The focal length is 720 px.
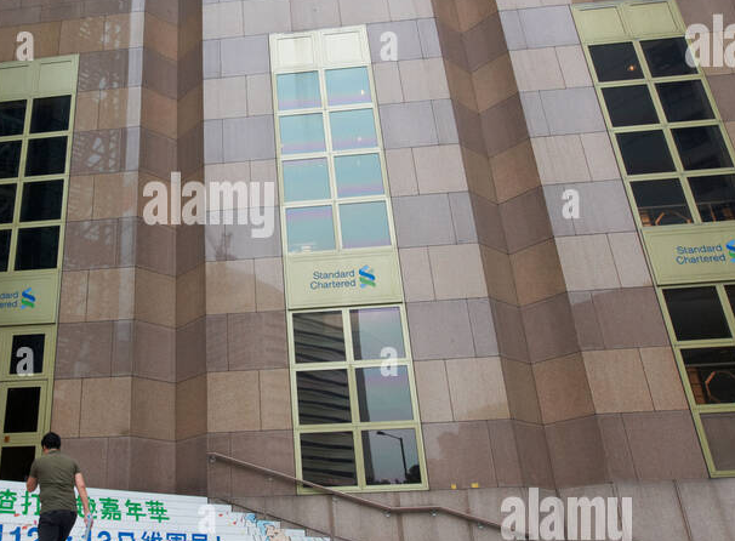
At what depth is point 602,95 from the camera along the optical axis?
816 inches

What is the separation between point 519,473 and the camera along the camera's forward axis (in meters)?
16.9

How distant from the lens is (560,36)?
2137 cm

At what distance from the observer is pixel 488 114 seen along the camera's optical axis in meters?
21.2

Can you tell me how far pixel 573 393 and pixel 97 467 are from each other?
10947mm

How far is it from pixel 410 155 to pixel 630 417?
26.4 ft

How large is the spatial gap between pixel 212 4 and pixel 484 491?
1543 centimetres

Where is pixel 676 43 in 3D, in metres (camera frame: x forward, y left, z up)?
(21.46, -7.85, 6.06)

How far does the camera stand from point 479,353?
1787 cm

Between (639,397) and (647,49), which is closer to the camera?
(639,397)

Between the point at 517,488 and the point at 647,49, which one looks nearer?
the point at 517,488

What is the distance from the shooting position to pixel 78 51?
65.7 feet

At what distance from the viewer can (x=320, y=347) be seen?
57.6 feet

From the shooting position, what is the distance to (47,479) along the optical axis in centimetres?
770

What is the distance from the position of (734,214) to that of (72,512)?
1715 cm

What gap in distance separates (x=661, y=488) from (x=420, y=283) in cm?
650

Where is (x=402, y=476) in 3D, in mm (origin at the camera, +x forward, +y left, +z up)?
(16467, -598, -4502)

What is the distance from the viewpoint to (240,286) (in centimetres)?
1799

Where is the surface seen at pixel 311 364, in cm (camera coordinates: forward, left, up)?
(1737, 146, -224)

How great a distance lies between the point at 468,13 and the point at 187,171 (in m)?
9.56
